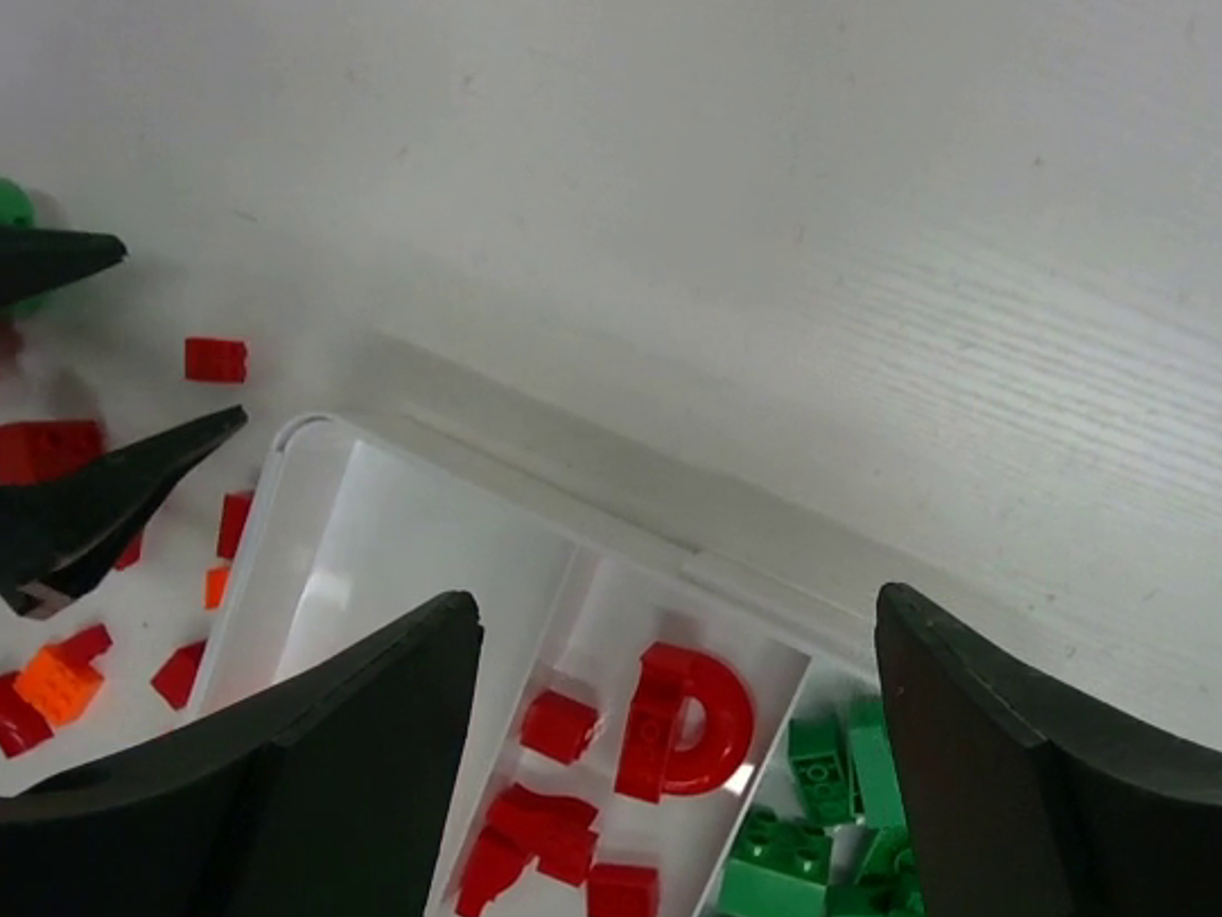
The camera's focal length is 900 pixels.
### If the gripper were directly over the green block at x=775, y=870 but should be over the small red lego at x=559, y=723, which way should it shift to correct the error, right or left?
Left.

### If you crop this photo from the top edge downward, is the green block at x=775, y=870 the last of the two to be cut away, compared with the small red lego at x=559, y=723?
Yes.

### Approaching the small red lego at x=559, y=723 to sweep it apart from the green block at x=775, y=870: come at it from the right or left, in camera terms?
Right.

